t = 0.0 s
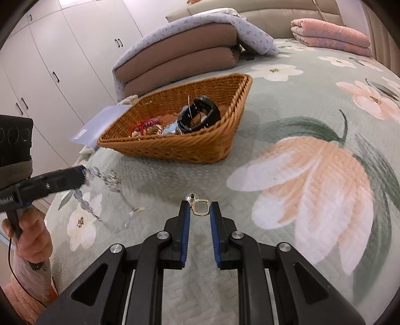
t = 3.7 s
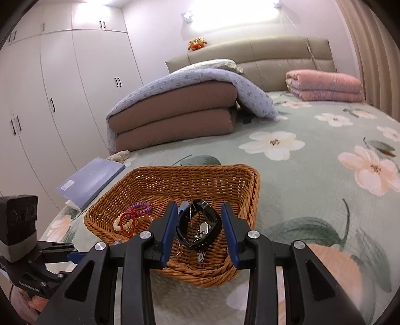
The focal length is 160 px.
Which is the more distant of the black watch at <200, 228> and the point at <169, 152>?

Probably the point at <169, 152>.

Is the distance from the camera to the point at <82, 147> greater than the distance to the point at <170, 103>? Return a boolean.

true

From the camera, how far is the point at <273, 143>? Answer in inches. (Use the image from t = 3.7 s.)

It's 16.4 in away.

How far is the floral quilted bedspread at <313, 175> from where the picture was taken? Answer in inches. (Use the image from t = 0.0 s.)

Maybe 5.2 in.

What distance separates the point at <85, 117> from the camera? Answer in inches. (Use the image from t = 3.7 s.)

Its depth is about 43.5 in.

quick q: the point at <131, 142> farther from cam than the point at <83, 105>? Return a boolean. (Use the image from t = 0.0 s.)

false

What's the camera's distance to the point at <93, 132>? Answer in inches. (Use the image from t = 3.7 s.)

The camera is 47.1 in from the point at <93, 132>.

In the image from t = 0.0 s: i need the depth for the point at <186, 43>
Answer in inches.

I'd estimate 19.4 in.

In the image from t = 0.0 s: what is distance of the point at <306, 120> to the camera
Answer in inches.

About 7.4 in.

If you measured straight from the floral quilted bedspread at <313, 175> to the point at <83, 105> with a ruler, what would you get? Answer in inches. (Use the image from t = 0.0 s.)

Looks like 60.8 in.

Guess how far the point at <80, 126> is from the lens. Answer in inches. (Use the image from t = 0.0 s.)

Close to 40.1 in.

